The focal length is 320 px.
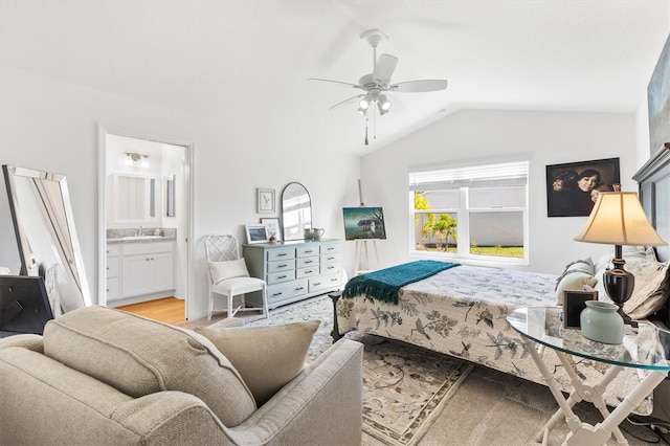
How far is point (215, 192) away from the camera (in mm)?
3947

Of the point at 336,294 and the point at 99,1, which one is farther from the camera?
the point at 336,294

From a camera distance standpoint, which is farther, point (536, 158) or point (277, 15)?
point (536, 158)

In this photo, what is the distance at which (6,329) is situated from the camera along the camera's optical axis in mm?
1942

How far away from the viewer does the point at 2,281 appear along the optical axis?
1918 mm

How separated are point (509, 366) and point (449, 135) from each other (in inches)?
144

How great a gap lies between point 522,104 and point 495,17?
2092mm

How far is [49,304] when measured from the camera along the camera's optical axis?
2.02 meters

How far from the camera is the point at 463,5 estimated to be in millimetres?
2207

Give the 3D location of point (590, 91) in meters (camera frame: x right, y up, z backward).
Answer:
(2.53, 1.30, -3.14)

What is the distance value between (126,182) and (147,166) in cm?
39

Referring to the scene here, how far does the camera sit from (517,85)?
3389 mm

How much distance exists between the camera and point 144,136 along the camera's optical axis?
332 cm

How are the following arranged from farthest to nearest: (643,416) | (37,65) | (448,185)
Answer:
(448,185) → (37,65) → (643,416)

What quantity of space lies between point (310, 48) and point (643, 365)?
3070mm

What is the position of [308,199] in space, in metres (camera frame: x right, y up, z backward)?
(-0.43, 0.38, -5.14)

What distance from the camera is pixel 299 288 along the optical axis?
443 centimetres

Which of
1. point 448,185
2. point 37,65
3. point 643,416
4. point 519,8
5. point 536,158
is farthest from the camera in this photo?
point 448,185

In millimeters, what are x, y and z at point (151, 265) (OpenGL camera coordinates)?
(-2654, -612, -4598)

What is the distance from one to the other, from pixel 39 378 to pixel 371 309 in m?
2.28

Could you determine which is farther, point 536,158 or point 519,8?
point 536,158

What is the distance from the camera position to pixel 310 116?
4270 mm

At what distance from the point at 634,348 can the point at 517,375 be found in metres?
0.90
